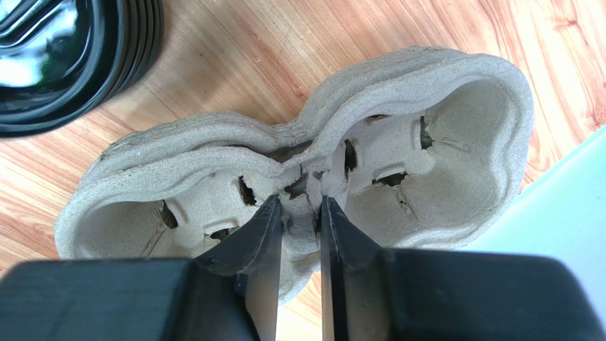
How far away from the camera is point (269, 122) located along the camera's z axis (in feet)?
0.653

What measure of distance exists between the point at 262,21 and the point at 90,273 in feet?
0.564

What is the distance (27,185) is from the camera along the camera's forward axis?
0.184m

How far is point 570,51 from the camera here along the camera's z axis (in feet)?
0.731

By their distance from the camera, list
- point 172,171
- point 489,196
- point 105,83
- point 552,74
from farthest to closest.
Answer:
point 552,74 → point 489,196 → point 172,171 → point 105,83

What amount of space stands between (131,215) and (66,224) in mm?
32

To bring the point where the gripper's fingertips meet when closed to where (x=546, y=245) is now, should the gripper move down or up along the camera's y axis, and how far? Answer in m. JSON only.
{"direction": "down", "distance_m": 0.057}

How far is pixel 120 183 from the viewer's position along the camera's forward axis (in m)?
0.124

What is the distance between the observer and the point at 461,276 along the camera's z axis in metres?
0.033

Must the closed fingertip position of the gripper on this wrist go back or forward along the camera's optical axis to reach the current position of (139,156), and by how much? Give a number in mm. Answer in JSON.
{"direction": "back", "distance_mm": 18}

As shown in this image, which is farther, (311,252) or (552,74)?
(552,74)

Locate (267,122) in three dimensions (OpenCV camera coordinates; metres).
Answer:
(-0.020, -0.030, 0.199)

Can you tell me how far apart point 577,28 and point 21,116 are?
32.6cm

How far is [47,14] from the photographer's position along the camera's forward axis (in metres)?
0.102

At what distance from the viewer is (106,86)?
0.350ft

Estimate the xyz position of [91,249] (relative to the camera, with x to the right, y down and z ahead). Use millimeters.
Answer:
(-95, 37, 139)

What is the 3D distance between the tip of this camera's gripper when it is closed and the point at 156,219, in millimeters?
80

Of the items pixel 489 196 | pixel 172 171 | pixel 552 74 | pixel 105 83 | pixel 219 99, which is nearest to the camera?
pixel 105 83

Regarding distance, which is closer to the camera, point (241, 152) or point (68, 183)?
point (241, 152)

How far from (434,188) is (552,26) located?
0.153 metres

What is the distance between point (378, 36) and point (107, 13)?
0.493ft

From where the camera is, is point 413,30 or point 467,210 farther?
point 413,30

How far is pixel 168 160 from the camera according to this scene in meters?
0.127

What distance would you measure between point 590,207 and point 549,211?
32mm

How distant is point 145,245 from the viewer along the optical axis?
6.30 inches

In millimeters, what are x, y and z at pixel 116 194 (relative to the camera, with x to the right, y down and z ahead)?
(-76, 10, 126)

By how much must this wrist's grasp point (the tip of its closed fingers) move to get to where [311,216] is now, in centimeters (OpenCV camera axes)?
(0.6, 0.4, -1.1)
